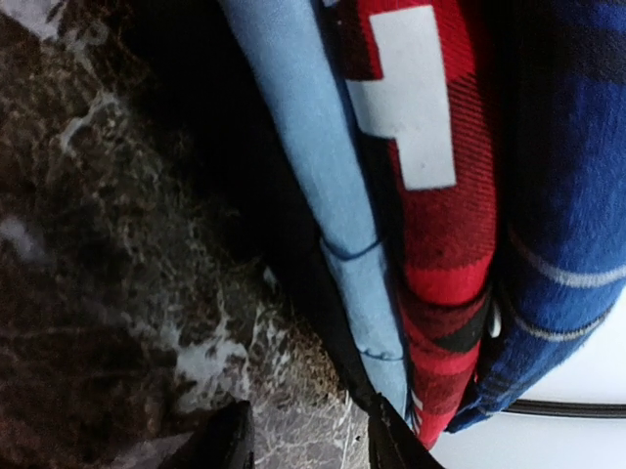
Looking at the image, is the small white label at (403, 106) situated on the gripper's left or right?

right

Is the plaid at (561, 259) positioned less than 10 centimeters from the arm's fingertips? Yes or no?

yes

